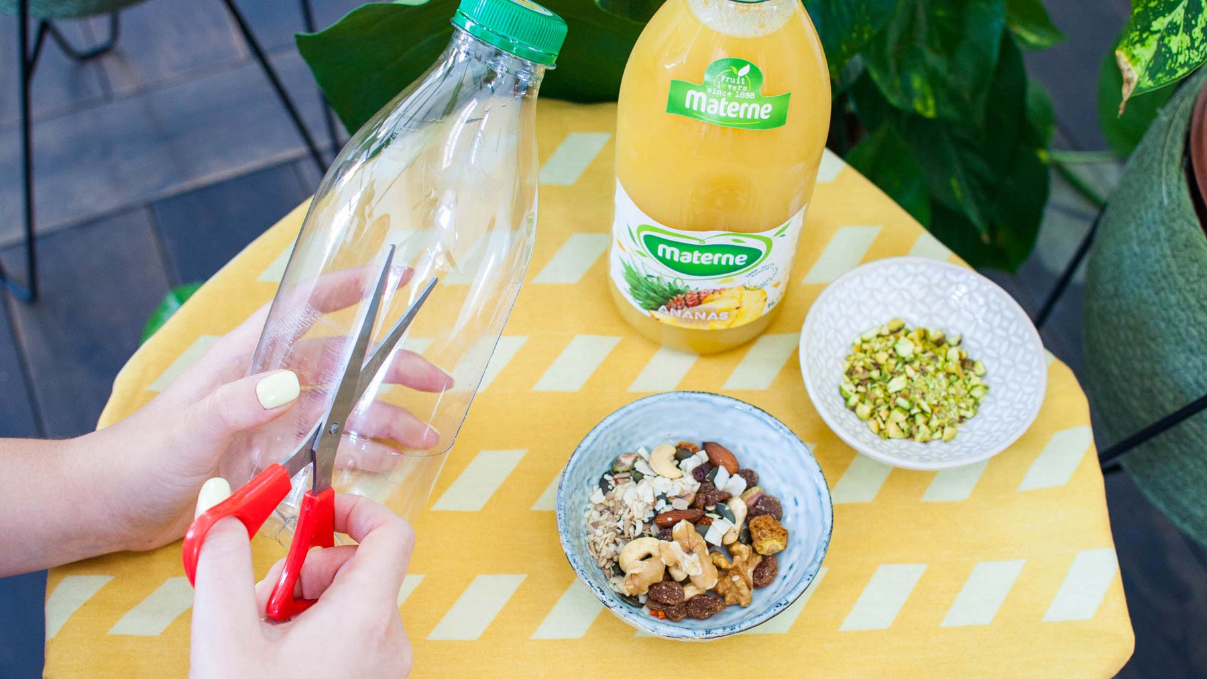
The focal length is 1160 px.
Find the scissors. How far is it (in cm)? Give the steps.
Position in the image: (302, 458)
Endpoints: (269, 614), (392, 249)
Span in the image = √((392 - 269)² + (614 - 249)²) = 385 px
Real span ≈ 15.3 cm
Depth = focal length × real span / span in the image = 1160 × 15.3 / 385 = 46.1 cm
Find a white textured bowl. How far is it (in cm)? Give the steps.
Position in the image: (929, 310)
Endpoints: (808, 315), (1042, 392)
Span in the image = √((1042 - 808)² + (392 - 315)²) = 246 px
Real span ≈ 12.3 cm
Depth = focal length × real span / span in the image = 1160 × 12.3 / 246 = 58.0 cm
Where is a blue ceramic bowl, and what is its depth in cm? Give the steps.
Position in the image: (751, 452)
Endpoints: (567, 462), (831, 529)
Span in the image = √((831 - 567)² + (529 - 462)²) = 272 px
Real span ≈ 12.2 cm
Depth = focal length × real span / span in the image = 1160 × 12.2 / 272 = 52.0 cm
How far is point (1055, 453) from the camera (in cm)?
56.2
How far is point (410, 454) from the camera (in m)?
0.552
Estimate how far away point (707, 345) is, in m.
0.582
